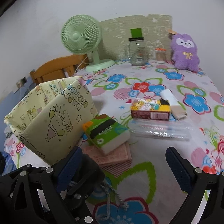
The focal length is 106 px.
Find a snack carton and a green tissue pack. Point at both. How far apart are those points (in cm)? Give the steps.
Snack carton: pixel (150, 110), depth ≈ 17.5 cm
Green tissue pack: pixel (105, 132), depth ≈ 15.7 cm
Gap in the image plane ≈ 8.0 cm
Depth gap = 17.5 − 15.7 = 1.8 cm
Distance = √(gap in the image plane² + depth gap²) = √(8.0² + 1.8²) = 8.2 cm
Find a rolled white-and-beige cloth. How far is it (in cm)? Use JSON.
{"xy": [173, 105], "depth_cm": 20.7}
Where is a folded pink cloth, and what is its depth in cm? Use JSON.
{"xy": [114, 156], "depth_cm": 15.0}
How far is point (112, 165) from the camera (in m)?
0.150
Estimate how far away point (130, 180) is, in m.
0.130
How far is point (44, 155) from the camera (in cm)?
11.5
